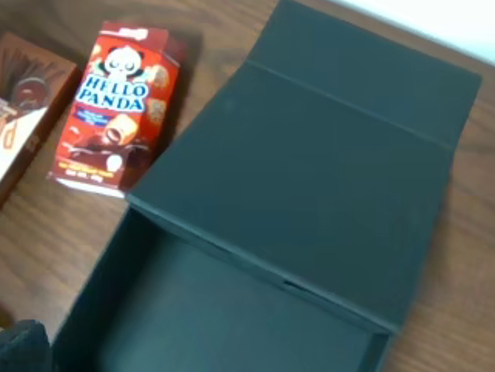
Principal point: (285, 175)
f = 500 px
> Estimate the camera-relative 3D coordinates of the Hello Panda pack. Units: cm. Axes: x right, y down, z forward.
[-14.0, -2.2, 39.3]
